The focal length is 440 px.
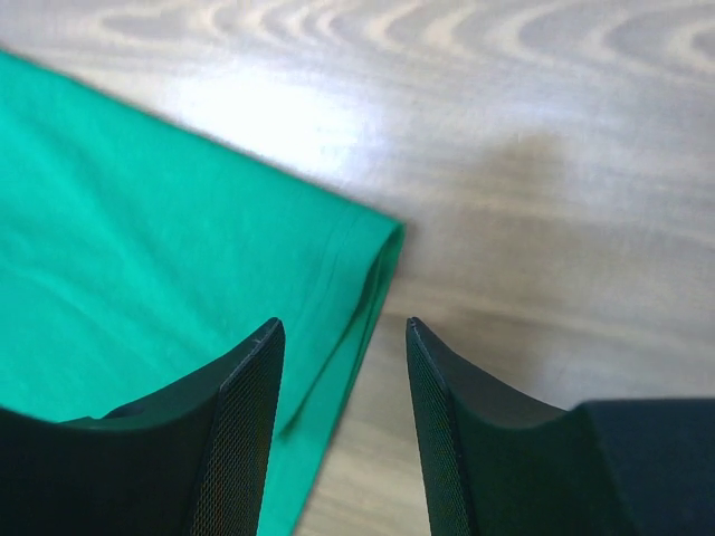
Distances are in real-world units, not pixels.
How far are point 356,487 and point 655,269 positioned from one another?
148 millimetres

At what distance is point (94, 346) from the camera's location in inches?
9.00

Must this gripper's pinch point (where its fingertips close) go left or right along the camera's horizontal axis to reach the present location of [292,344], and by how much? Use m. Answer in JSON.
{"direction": "left", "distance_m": 0.023}

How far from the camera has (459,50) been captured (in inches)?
5.82

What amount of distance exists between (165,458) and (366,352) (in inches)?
4.84

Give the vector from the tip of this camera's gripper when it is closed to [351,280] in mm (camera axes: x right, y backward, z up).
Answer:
(2, -26, 15)

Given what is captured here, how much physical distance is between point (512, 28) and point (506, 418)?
12.9 centimetres

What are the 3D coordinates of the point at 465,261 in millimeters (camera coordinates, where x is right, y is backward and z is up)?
(38, -161, 3)

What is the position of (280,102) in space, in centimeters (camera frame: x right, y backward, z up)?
(-3.1, -17.1, 6.6)

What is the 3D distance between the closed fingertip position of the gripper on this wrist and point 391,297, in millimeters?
31

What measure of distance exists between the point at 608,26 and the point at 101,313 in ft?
0.811

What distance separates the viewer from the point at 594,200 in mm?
143

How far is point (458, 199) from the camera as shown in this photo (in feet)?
0.516

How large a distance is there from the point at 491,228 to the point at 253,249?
97 mm

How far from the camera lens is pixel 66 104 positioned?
202mm

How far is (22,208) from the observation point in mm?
226

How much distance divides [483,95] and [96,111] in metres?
0.170

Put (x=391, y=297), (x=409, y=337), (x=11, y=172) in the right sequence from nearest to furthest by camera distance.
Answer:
(x=409, y=337), (x=391, y=297), (x=11, y=172)

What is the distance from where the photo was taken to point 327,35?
16.1 cm

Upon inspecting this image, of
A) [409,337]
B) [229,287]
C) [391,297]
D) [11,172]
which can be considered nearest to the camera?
[409,337]

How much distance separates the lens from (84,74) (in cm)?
19.8

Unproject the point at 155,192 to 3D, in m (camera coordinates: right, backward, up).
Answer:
(-0.092, -0.195, 0.035)

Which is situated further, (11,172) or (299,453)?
(11,172)

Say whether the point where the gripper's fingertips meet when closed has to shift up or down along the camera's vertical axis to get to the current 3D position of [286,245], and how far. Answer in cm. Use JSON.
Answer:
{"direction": "up", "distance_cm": 3.0}

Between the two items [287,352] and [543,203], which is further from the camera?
[287,352]

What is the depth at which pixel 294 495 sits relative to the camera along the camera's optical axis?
0.206 meters
